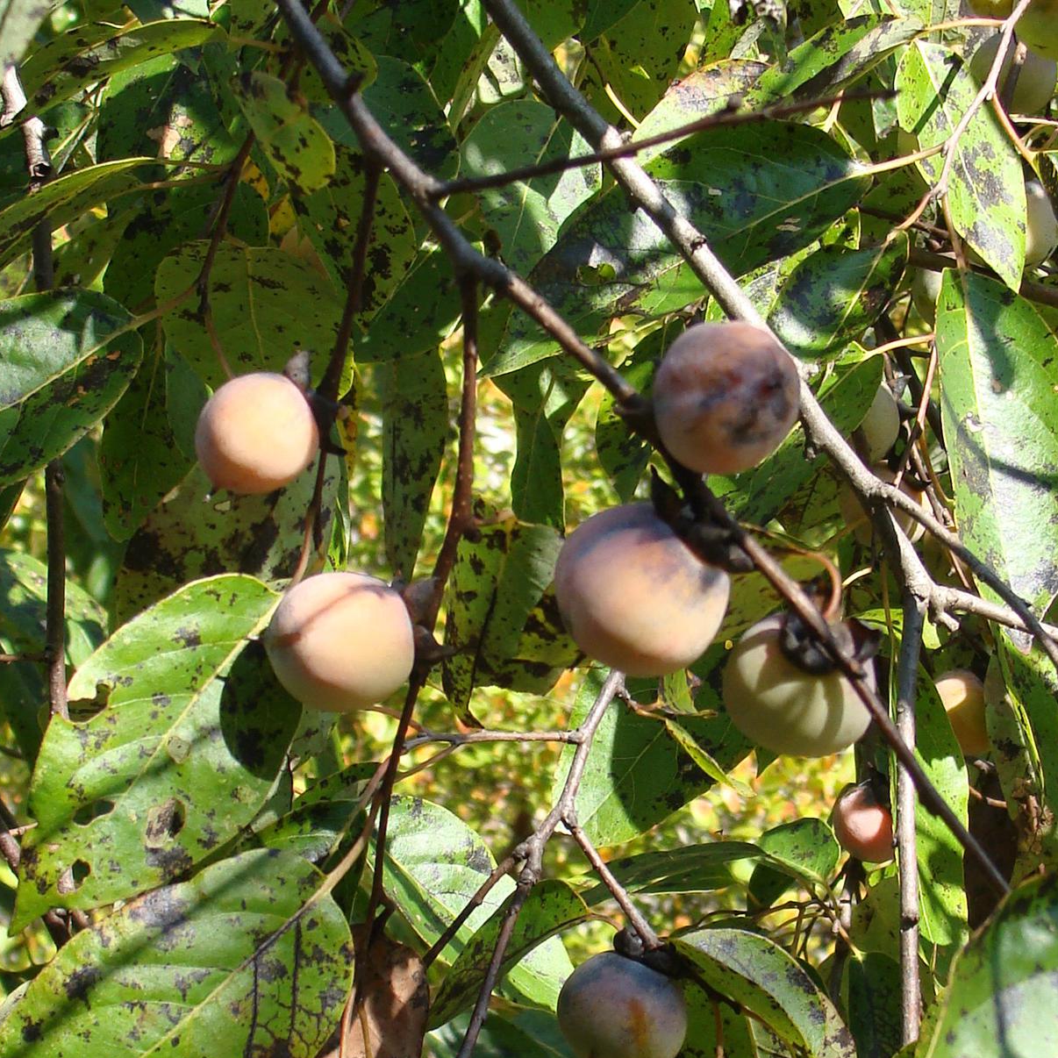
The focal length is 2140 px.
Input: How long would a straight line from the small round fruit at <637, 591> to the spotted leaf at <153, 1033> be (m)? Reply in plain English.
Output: The straight-line distance between the small round fruit at <637, 591> and the spotted leaf at <153, 1033> is 0.154 metres.
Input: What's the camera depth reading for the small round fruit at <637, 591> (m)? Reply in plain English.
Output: The small round fruit at <637, 591> appears at a camera distance of 0.414 metres.
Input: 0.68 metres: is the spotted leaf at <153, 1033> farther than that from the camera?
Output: no
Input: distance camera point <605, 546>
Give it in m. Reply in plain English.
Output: The estimated depth of point <605, 546> from the camera is 0.417 metres.
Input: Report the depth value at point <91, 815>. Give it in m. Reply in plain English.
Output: Point <91, 815> appears at a camera distance of 0.489 metres.
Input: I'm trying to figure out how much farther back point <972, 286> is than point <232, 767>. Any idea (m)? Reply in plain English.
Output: The difference in camera distance, point <972, 286> minus point <232, 767>, is 0.077 metres.
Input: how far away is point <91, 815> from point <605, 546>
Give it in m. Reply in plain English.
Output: Between point <605, 546> and point <91, 815>, the distance is 0.151 metres.
